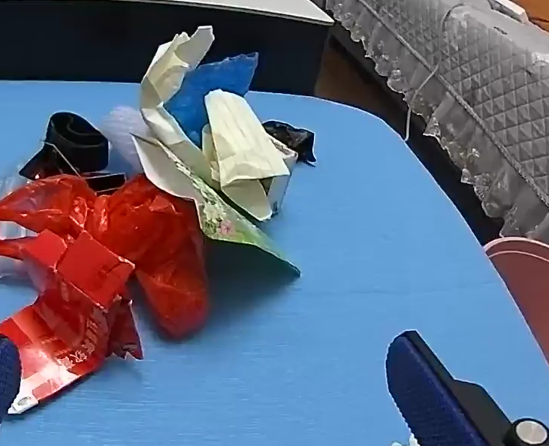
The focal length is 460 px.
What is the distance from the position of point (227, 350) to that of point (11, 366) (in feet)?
0.565

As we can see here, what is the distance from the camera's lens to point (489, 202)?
93.1 cm

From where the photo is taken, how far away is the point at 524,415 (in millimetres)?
260

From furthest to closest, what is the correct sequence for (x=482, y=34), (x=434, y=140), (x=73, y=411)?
(x=434, y=140) > (x=482, y=34) > (x=73, y=411)

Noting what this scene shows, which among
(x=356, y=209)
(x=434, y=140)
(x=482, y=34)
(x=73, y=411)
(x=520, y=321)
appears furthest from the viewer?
(x=434, y=140)

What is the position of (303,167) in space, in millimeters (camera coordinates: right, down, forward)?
(27, -51, 426)

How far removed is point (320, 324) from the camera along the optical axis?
0.287 metres

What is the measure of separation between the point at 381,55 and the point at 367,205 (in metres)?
1.107

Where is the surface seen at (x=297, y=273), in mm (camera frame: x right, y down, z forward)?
(16, 35, 316)

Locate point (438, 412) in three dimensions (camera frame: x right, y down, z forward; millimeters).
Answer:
(34, 38, 84)

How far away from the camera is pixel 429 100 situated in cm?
113.5

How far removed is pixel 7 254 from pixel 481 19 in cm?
108.4

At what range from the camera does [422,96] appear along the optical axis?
3.831 feet

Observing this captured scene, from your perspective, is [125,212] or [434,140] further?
[434,140]

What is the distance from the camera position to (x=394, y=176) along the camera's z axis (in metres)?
0.449

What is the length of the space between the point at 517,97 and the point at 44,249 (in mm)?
926

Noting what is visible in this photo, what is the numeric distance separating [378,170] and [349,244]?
0.127 m

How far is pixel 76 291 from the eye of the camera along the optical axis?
0.650 feet

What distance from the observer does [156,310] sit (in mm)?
243

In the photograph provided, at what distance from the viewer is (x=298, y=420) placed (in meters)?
0.231

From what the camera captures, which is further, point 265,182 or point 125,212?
point 265,182

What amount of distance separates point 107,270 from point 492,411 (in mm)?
169

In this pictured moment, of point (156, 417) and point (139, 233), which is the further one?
point (139, 233)
